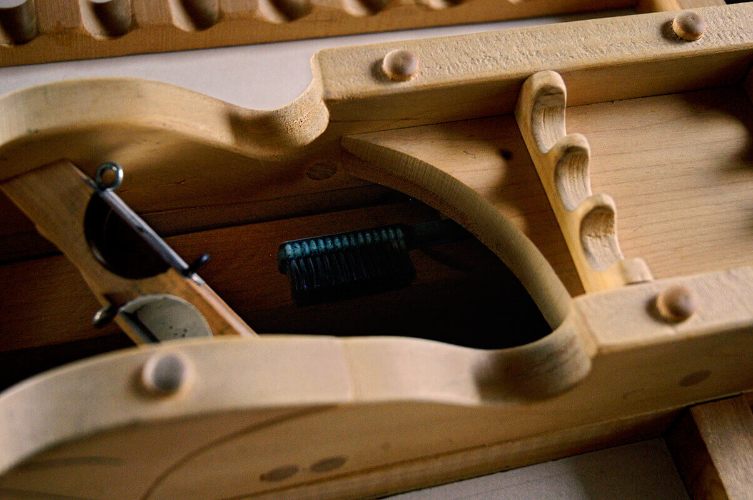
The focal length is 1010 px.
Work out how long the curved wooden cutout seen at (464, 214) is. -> 3.8 inches
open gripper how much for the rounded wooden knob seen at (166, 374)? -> 0.5 inches
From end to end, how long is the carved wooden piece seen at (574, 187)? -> 2.9 inches
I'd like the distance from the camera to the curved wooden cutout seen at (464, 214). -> 14.2 inches
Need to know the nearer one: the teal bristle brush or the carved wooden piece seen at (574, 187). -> the carved wooden piece
